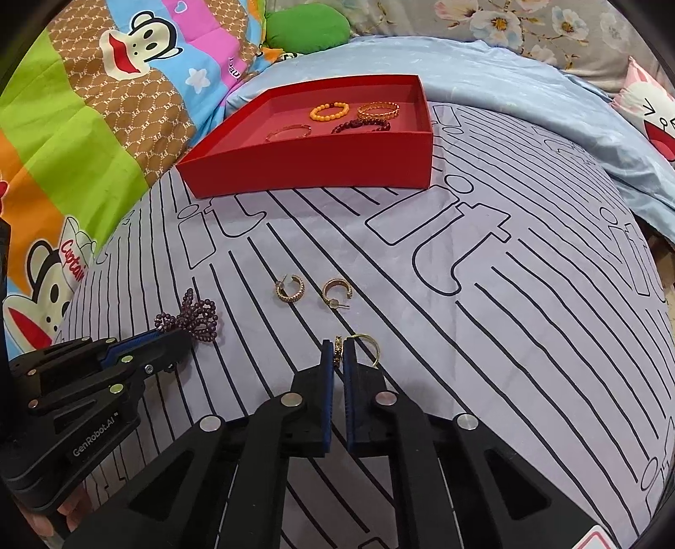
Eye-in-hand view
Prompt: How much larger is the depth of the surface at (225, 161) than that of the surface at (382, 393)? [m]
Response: 0.119 m

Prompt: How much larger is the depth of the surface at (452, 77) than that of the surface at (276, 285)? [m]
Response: 0.148 m

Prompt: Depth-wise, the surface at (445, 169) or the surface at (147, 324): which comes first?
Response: the surface at (147, 324)

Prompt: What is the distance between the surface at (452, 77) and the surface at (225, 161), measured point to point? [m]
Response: 0.405 m

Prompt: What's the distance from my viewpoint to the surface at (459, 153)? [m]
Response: 0.217 m

